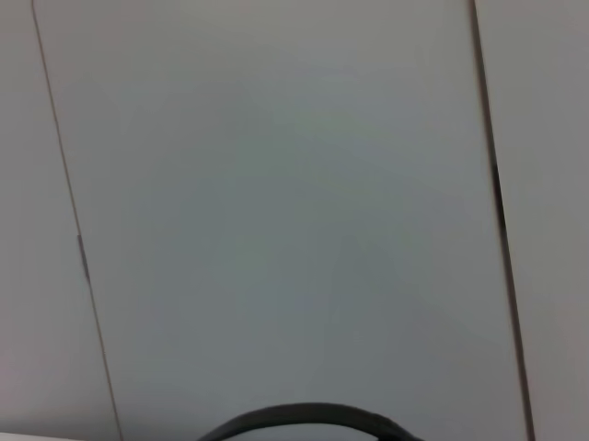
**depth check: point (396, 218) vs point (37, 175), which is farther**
point (37, 175)

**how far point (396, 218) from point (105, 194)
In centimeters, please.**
28.3

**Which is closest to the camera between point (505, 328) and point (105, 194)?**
point (505, 328)

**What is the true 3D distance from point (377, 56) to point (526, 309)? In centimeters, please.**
19.5

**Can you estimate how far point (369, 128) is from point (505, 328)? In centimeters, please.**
16.5

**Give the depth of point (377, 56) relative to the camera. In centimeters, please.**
38.2

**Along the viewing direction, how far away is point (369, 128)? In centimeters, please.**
39.4

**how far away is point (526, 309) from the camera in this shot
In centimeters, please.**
36.5

